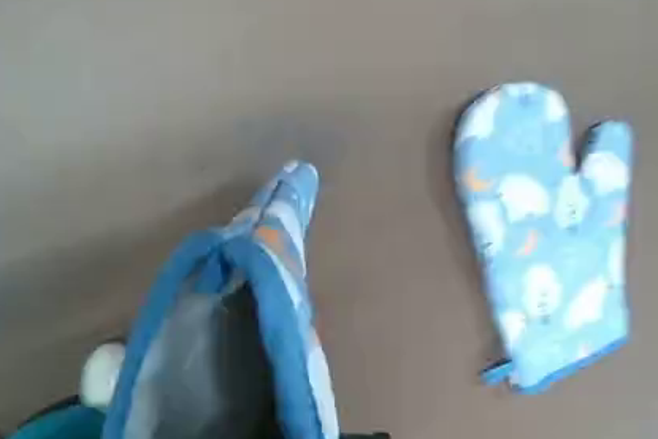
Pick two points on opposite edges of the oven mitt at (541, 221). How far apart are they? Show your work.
Actual span ≈ 25.9 cm
Edge pixels: (538, 390), (544, 86)
Apparent span = √((544 - 538)² + (390 - 86)²) = 304 px
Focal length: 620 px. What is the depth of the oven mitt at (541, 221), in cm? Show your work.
Distance = focal length × actual span / apparent span = 620 × 25.9 / 304 = 52.8 cm
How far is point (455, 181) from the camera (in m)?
0.48
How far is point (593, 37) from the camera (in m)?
0.51
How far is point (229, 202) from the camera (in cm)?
42.0
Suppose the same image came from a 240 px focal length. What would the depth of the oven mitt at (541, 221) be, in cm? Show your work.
Distance = focal length × actual span / apparent span = 240 × 25.9 / 304 = 20.4 cm
